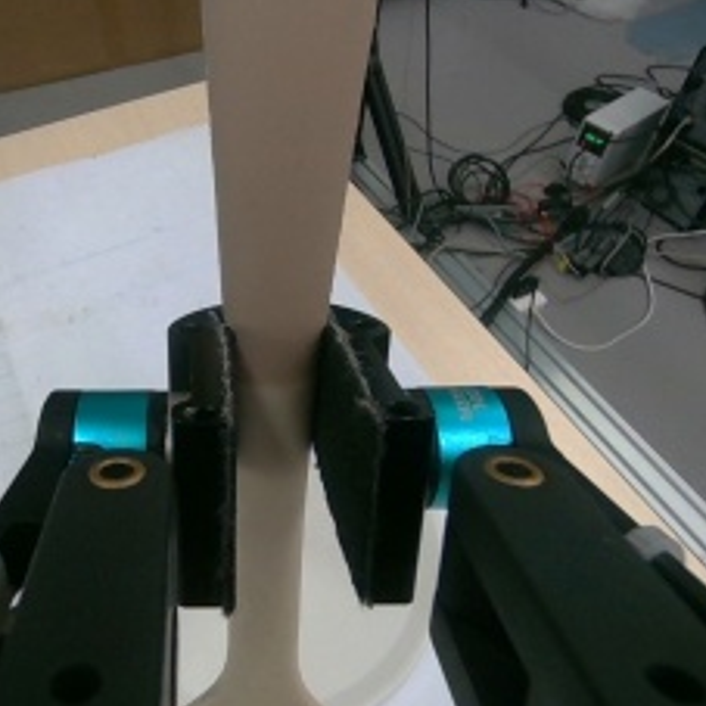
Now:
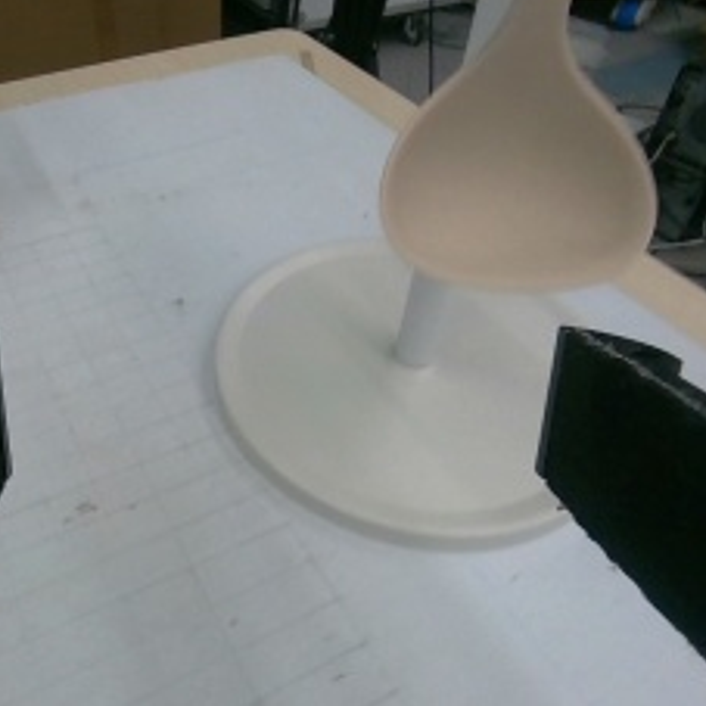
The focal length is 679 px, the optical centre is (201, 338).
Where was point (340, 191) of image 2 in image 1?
hidden
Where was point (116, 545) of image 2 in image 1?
out of view
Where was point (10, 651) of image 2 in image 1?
out of view
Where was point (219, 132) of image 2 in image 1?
[140, 230]
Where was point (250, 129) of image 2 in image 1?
[170, 227]
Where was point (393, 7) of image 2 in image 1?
out of view
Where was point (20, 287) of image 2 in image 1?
out of view
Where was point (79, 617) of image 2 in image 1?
out of view
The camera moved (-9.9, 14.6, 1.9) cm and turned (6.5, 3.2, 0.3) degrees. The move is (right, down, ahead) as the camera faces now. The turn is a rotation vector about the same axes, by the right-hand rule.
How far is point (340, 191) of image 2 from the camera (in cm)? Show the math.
Same point in image 1: hidden, so can't triangulate
Depth by eye ≈ 49.4 cm
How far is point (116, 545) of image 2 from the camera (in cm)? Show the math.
Same point in image 1: out of view, so can't triangulate
Depth by eye ≈ 29.4 cm
